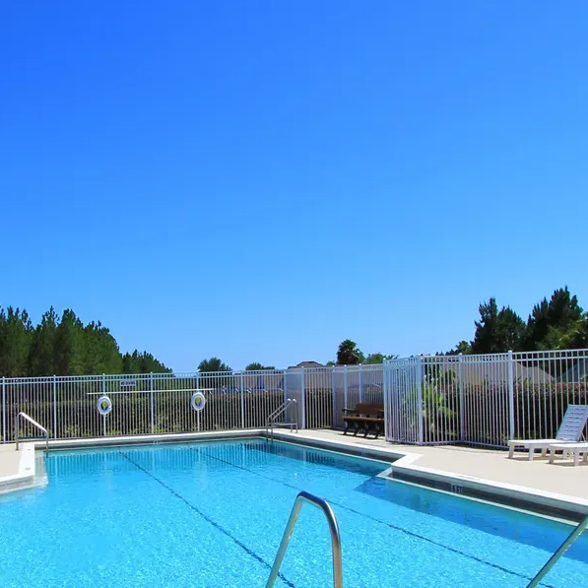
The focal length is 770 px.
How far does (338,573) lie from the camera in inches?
137

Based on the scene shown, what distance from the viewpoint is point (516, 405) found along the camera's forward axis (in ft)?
48.6

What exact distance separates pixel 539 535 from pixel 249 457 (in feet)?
33.8

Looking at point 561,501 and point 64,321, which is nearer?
point 561,501

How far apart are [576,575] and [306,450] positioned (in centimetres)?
1152

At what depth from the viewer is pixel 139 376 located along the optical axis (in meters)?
21.9

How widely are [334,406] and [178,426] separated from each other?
15.0 ft

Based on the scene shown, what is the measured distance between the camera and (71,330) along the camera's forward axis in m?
28.8

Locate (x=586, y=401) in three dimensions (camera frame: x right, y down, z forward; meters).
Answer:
(5.26, 1.93, 13.64)

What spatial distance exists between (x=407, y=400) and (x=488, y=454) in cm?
292

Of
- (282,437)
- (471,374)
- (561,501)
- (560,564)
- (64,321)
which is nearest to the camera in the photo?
(560,564)

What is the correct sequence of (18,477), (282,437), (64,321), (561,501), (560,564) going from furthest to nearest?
(64,321)
(282,437)
(18,477)
(561,501)
(560,564)

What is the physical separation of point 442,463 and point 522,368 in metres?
3.36

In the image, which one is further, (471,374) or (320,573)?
(471,374)

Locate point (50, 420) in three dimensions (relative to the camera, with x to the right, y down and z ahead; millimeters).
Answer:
(-6598, 3427, 21206)

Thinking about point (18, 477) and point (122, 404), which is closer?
point (18, 477)

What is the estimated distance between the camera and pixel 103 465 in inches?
665

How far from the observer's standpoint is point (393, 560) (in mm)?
7544

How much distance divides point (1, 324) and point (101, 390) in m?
8.05

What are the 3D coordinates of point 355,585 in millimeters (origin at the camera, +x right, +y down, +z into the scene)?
(539, 2554, 6766)

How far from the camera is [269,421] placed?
2238 cm

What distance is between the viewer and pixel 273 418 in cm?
2188

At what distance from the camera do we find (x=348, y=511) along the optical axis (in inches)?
403
